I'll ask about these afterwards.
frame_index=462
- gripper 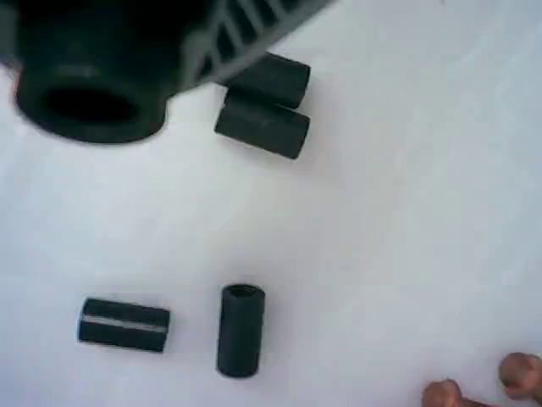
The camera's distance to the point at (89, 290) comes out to 0.303 metres.
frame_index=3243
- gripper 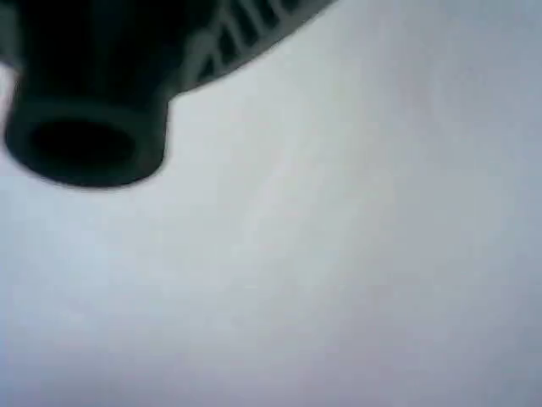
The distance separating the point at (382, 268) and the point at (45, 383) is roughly 0.227 metres.
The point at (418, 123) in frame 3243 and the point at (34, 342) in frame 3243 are 0.258 metres apart.
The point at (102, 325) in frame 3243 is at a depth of 0.234 metres.
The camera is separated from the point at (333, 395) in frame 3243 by 0.249 metres.
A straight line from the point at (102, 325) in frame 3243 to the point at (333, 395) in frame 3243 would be 0.152 metres long.
